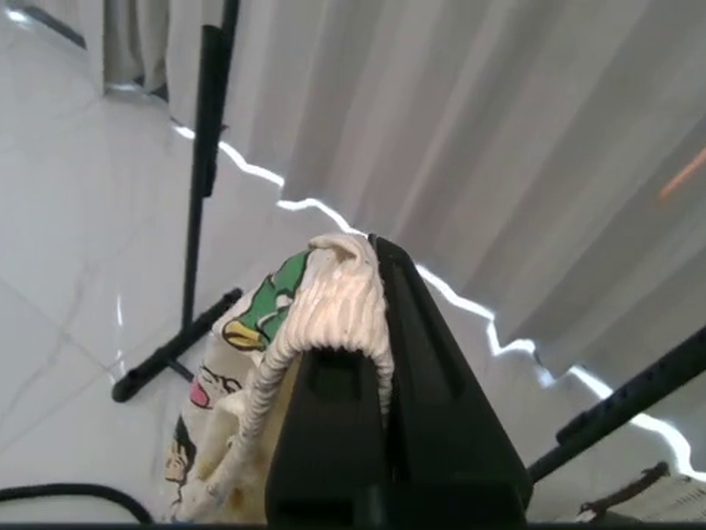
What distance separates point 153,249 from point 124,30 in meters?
0.885

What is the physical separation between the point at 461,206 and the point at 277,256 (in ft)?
1.814

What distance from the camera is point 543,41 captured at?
1047mm

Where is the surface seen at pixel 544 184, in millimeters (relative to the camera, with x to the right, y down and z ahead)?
(471, -198, 1196)

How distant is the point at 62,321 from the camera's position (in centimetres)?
105.6

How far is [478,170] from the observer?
4.177ft

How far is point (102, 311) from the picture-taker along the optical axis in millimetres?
1111

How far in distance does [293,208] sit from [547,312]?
0.845 metres

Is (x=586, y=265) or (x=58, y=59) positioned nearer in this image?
(x=586, y=265)

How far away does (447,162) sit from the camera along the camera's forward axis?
4.209 feet

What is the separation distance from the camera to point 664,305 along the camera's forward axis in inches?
46.12

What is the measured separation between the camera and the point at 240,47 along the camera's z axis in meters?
1.436

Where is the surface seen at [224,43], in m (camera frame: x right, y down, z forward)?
(-0.180, -0.310, 0.651)

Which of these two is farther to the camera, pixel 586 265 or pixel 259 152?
pixel 259 152

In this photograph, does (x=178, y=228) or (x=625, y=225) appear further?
(x=178, y=228)

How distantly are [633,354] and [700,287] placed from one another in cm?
26.1

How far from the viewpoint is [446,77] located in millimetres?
1187

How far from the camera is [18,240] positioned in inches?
45.97

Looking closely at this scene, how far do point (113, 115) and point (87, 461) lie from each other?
4.089ft

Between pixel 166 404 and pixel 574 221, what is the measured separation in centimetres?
105.4

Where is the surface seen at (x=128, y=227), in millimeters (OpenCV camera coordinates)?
(-641, -107, 1317)

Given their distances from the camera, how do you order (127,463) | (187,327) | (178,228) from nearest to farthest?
(127,463)
(187,327)
(178,228)

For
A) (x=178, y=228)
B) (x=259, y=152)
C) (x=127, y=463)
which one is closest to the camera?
(x=127, y=463)
